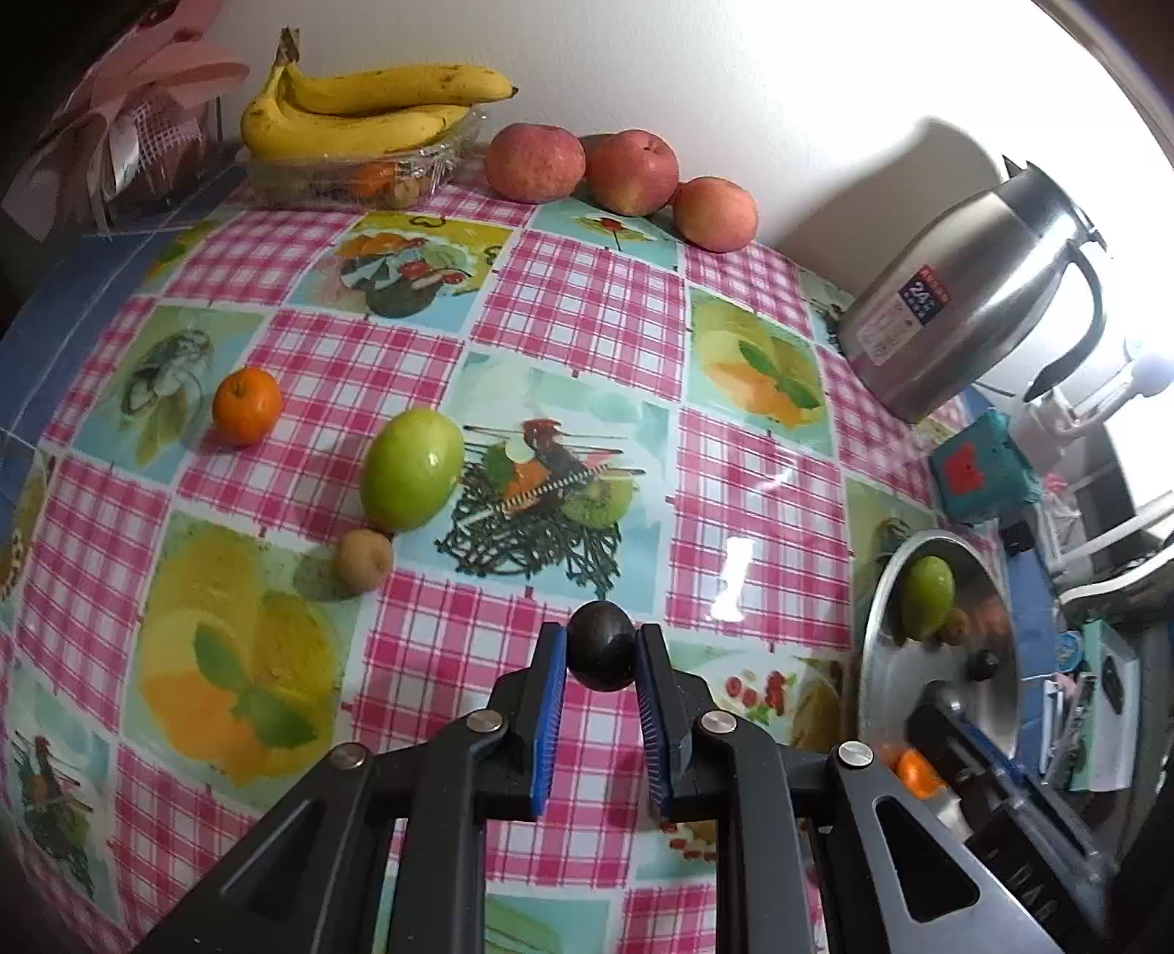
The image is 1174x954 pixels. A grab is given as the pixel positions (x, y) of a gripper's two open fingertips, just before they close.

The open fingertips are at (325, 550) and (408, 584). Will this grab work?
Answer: Yes

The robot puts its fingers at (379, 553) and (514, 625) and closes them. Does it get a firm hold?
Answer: No

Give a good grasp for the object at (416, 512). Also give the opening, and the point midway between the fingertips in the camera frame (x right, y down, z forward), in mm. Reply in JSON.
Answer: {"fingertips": [[343, 479], [459, 543]], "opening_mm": 58, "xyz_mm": [-80, -3, 172]}

